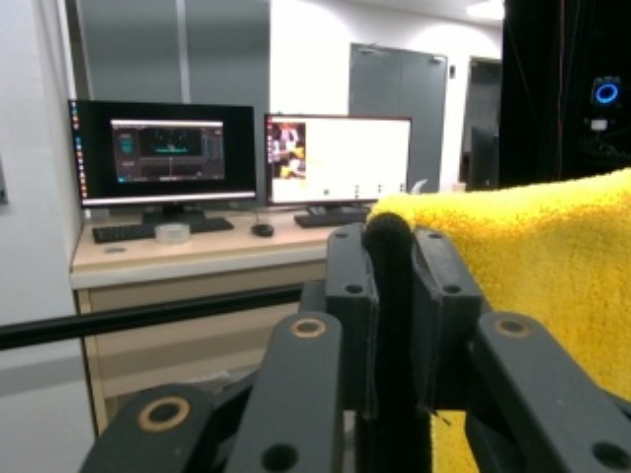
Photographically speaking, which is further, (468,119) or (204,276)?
(468,119)

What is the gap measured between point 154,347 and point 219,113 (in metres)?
0.845

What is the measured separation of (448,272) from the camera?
81mm

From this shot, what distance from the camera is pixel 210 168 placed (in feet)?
5.323

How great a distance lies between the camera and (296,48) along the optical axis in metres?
4.443

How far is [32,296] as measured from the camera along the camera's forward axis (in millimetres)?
1117

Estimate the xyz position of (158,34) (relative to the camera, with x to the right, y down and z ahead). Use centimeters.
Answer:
(-59.4, -77.0, 165.9)

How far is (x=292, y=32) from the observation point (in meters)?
4.396

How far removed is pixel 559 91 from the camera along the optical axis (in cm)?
122.9

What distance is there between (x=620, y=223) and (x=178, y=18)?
1.845 metres

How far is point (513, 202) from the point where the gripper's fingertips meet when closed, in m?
0.054

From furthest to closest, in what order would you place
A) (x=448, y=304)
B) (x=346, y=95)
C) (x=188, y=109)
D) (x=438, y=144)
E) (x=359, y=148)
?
(x=438, y=144) > (x=346, y=95) > (x=359, y=148) > (x=188, y=109) > (x=448, y=304)

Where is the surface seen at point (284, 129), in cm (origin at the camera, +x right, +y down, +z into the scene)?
(-11.4, -41.1, 164.6)

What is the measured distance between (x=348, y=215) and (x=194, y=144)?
64.0 centimetres

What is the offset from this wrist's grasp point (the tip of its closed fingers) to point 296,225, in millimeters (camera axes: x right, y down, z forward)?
(-83, -48, 1483)

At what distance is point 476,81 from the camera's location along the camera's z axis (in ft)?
17.965

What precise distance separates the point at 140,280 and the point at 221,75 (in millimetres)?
968

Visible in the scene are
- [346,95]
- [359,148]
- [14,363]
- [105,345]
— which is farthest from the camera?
[346,95]

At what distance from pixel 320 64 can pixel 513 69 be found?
3655 mm

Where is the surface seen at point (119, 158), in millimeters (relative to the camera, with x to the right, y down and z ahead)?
(-668, -267, 1503)

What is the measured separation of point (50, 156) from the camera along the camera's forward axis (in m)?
1.064

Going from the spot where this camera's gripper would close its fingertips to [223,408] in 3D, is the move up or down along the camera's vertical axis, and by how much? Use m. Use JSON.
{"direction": "down", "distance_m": 0.020}

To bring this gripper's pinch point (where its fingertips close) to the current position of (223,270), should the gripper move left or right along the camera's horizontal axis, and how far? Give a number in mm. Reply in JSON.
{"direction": "left", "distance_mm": 285}

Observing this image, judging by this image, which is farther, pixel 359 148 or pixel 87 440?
pixel 359 148

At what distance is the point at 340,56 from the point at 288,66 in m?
0.614

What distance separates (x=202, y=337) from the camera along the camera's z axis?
1.367 m

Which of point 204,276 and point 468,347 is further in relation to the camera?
point 204,276
